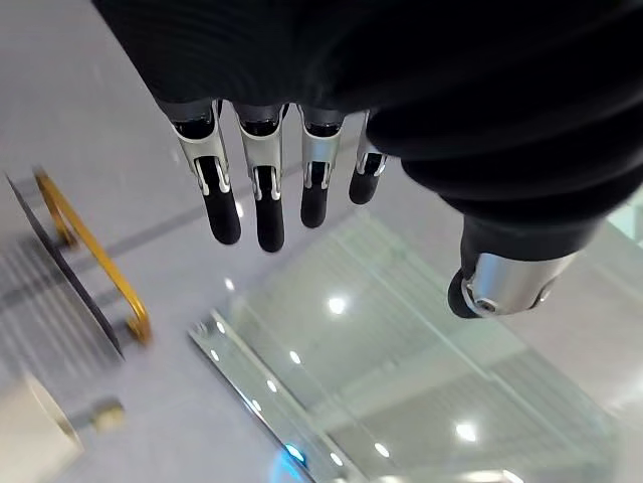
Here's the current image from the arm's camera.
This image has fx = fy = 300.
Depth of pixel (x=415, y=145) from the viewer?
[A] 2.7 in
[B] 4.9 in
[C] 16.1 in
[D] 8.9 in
[A]
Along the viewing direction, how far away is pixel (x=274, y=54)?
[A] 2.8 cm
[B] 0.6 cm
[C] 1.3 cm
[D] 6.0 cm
[D]
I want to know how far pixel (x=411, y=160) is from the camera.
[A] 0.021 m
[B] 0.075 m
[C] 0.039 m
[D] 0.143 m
[B]
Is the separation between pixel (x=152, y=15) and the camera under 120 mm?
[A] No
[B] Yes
[B]
